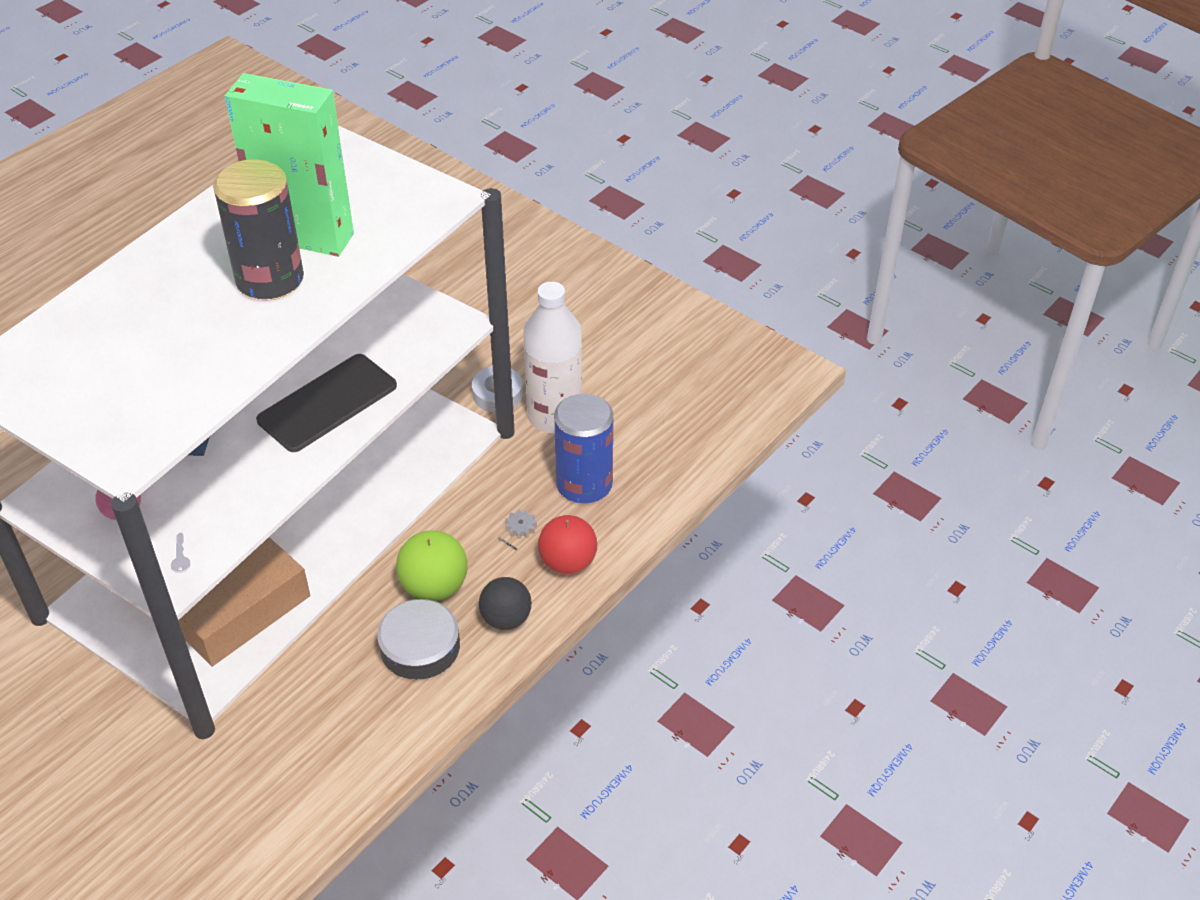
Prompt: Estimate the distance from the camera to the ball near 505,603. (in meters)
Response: 1.6 m.

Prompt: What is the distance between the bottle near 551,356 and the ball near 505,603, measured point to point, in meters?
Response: 0.3 m.

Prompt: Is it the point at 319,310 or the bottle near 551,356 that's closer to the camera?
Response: The point at 319,310.

